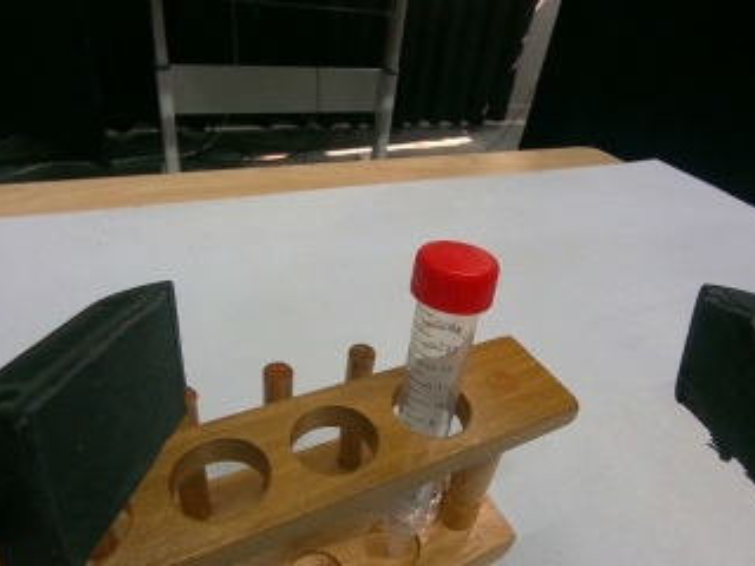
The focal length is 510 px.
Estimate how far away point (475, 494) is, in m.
0.180
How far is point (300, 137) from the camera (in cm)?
217.9
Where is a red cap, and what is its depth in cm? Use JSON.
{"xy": [456, 270], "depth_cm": 12.0}
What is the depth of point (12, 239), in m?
0.327
